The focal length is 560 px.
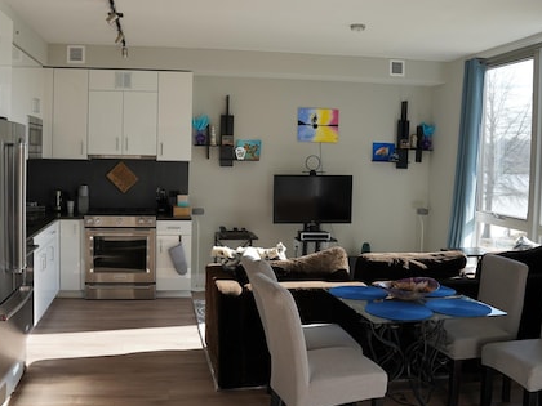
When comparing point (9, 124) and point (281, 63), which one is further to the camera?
point (281, 63)

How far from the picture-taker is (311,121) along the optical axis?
709cm

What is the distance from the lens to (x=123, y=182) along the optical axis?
22.2 ft

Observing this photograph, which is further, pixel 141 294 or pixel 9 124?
pixel 141 294

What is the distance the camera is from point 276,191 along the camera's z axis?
6.86m

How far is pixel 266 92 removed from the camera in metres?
6.97

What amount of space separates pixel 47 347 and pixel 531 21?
497 cm

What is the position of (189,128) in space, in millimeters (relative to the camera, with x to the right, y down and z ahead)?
(-955, -871, 6451)

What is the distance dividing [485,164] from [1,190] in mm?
5101

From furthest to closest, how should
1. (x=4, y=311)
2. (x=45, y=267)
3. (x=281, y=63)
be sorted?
(x=281, y=63), (x=45, y=267), (x=4, y=311)

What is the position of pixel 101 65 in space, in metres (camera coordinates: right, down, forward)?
(-1.94, -1.58, 6.25)

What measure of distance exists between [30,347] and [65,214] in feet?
6.79

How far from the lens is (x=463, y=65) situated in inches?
258

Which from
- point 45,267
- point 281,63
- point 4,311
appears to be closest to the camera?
point 4,311

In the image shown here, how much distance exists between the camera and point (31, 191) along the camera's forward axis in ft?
21.7

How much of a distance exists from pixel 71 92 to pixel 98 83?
321mm

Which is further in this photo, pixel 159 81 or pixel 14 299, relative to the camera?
pixel 159 81

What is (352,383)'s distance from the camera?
3.06 m

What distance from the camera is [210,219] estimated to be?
6.99m

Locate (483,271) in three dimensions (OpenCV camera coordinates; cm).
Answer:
(150, 48, 411)

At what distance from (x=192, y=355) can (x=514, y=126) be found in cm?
398

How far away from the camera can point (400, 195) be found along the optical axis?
7.42 meters

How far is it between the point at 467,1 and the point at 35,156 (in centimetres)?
439
